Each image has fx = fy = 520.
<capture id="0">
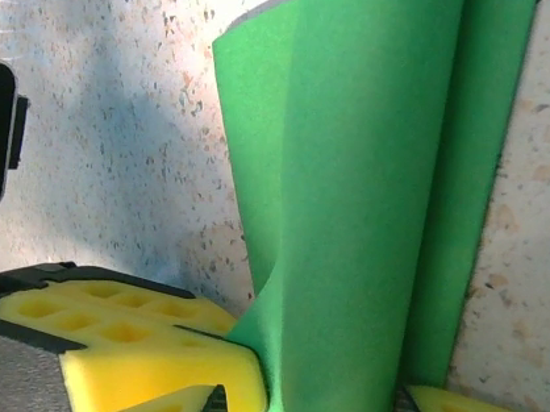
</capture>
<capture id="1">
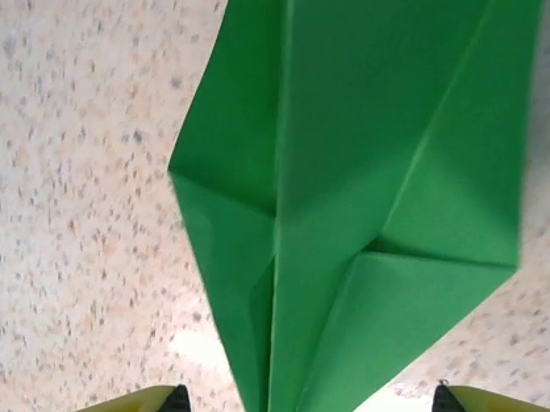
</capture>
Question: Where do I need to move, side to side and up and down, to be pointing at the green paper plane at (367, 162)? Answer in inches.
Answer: Needs 0.7 inches to the right and 0.8 inches up to point at the green paper plane at (367, 162).

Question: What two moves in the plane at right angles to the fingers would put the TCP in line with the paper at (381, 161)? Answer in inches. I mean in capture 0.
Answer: That's 0.4 inches to the right and 1.9 inches up.

